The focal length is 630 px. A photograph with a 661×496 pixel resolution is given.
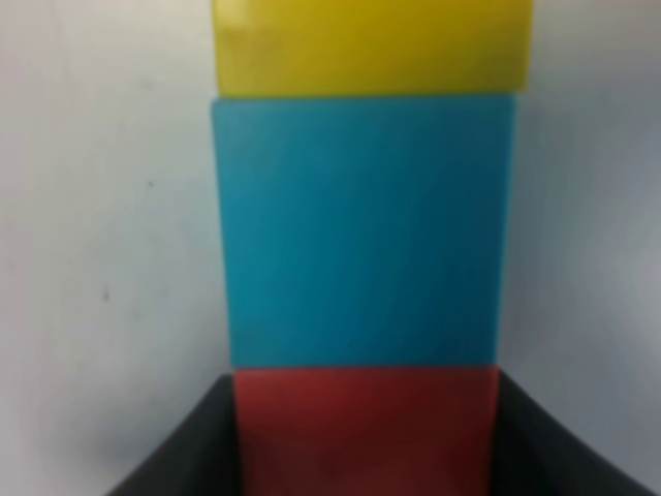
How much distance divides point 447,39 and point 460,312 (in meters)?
0.042

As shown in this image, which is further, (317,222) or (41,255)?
(41,255)

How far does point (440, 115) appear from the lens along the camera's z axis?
0.094 m

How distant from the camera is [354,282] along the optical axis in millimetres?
100

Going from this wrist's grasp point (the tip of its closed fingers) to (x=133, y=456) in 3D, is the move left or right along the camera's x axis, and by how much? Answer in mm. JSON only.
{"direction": "left", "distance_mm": 33}

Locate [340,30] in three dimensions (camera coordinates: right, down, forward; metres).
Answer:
(0.001, -0.031, 0.091)

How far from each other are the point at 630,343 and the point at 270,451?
0.261ft

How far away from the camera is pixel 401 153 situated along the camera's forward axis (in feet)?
0.311

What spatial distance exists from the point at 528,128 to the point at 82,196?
8.5cm

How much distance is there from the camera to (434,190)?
0.315 feet

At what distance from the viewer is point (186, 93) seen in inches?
4.50

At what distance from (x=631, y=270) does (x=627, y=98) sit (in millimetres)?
35

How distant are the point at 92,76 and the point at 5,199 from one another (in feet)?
0.094

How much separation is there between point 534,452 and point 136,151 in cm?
8.6

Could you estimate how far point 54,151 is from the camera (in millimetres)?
116

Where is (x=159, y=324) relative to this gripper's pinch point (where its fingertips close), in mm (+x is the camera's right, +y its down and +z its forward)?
(-37, -14, 7)

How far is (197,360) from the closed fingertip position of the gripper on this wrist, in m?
0.033

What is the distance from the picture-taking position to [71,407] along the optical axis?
132mm

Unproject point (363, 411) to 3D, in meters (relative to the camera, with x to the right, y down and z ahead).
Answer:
(0.005, 0.027, 0.105)

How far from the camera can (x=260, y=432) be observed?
0.106 metres

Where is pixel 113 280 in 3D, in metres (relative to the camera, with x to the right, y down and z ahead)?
(-0.043, 0.006, 0.124)

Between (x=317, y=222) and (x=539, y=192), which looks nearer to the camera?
(x=317, y=222)

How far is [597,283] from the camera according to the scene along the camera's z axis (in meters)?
0.130
